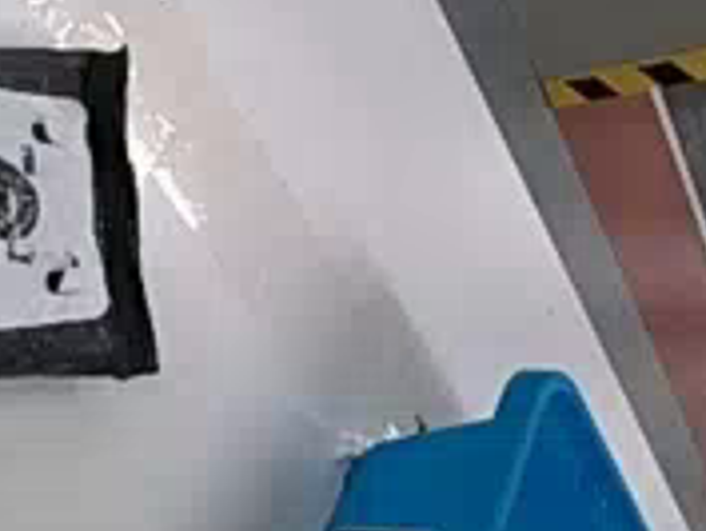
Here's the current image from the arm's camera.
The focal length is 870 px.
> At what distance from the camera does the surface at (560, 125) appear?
It's 270.7 centimeters away.
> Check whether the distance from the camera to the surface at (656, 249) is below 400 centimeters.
yes
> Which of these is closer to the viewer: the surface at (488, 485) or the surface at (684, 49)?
The surface at (488, 485), it seems.
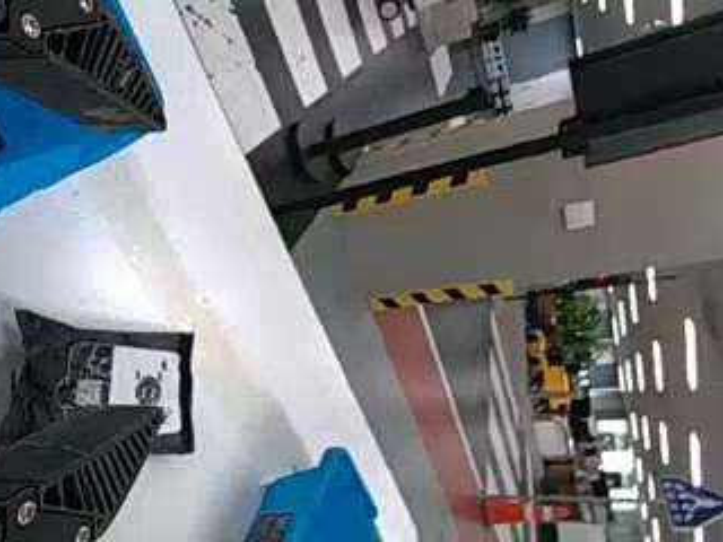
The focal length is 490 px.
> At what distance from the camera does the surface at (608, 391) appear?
It's 867.3 centimeters away.
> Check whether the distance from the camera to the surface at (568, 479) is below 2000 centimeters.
yes
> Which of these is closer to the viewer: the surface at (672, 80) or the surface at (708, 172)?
The surface at (672, 80), it seems.
